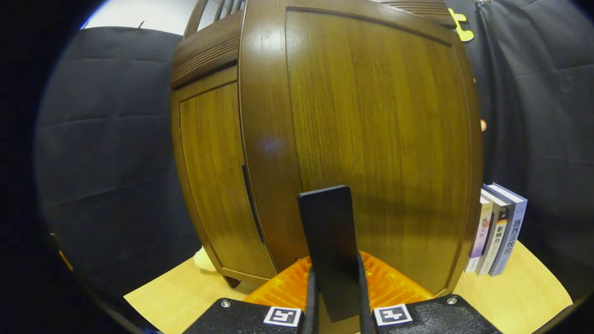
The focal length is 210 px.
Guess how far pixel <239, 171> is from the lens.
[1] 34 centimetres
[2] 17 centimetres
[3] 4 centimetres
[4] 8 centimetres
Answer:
1
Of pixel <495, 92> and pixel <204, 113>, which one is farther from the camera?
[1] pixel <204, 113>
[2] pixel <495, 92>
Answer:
2
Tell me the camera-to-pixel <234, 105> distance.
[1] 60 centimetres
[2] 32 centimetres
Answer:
2
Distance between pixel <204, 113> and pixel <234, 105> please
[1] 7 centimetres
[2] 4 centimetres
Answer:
1
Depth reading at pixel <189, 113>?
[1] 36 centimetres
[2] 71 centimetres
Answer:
1
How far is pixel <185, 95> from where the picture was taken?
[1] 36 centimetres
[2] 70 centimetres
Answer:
1
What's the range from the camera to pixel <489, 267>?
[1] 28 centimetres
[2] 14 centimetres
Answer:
1
